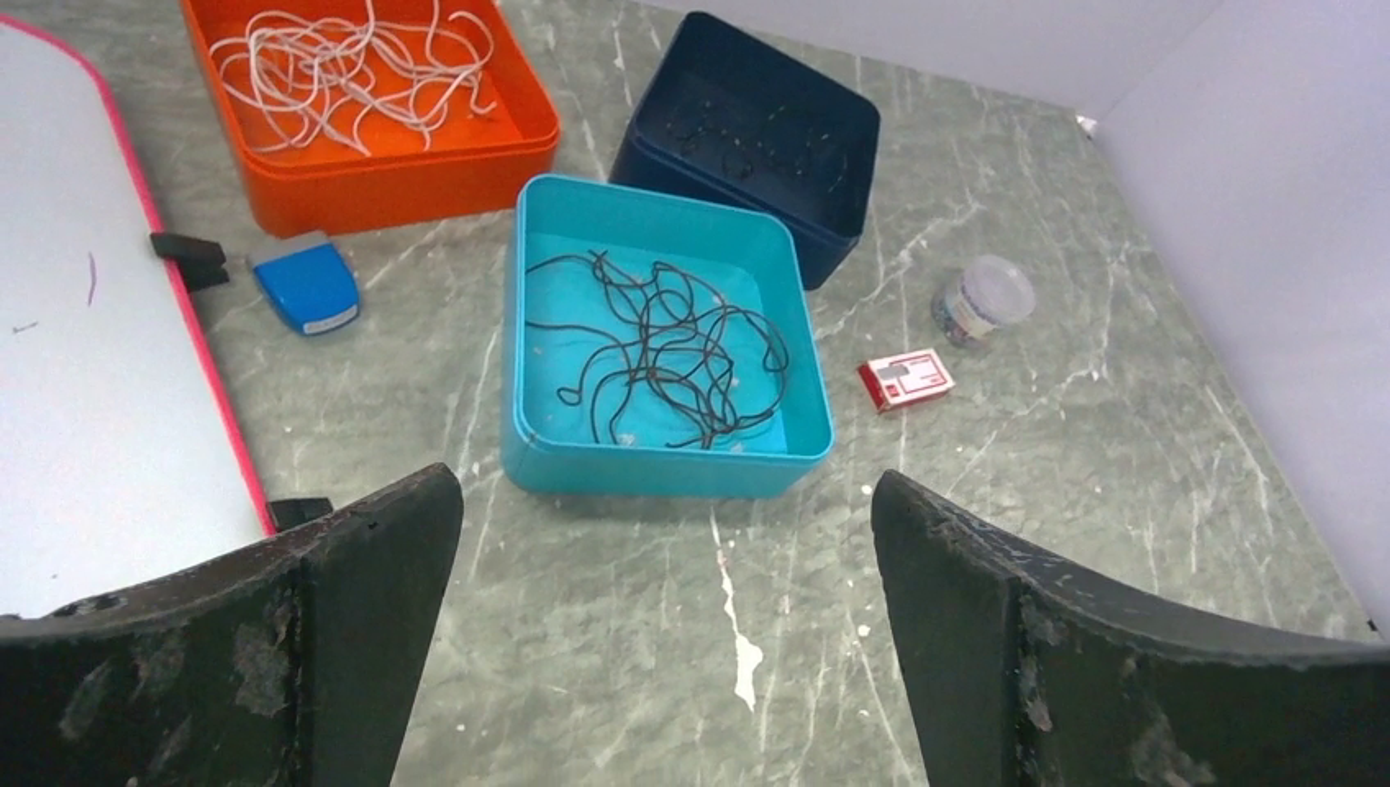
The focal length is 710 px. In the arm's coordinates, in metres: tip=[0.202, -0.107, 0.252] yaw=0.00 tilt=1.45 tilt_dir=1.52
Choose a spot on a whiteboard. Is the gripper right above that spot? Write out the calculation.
Whiteboard: at (131, 499)
Spot straight below the gripper: (492, 676)
Gap right in the picture ~ -0.153 m
Gap up in the picture ~ 0.043 m
Picture right, in the arm's axes = (cos(yaw), sin(yaw)) = (cos(0.00), sin(0.00)) = (1.000, 0.000)
Picture up, in the arm's axes = (-sin(yaw), cos(yaw)) = (0.000, 1.000)
Move = gap right * picture right + gap up * picture up = -0.153 * (1.000, 0.000) + 0.043 * (0.000, 1.000) = (-0.153, 0.043) m
Target = tip + move = (0.202, -0.107) + (-0.153, 0.043) = (0.049, -0.064) m
Distance to move = sqrt((-0.153)**2 + 0.043**2) = 0.159 m
Lined up (within 0.02 m)? 0.159 >= 0.02, so no
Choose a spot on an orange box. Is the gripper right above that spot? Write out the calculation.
Orange box: at (320, 187)
Spot straight below the gripper: (492, 676)
Gap right in the picture ~ -0.136 m
Gap up in the picture ~ 0.234 m
Picture right, in the arm's axes = (cos(yaw), sin(yaw)) = (cos(0.00), sin(0.00)) = (1.000, 0.000)
Picture up, in the arm's axes = (-sin(yaw), cos(yaw)) = (0.000, 1.000)
Move = gap right * picture right + gap up * picture up = -0.136 * (1.000, 0.000) + 0.234 * (0.000, 1.000) = (-0.136, 0.234) m
Target = tip + move = (0.202, -0.107) + (-0.136, 0.234) = (0.066, 0.127) m
Distance to move = sqrt((-0.136)**2 + 0.234**2) = 0.271 m
Lined up (within 0.02 m)? 0.271 >= 0.02, so no
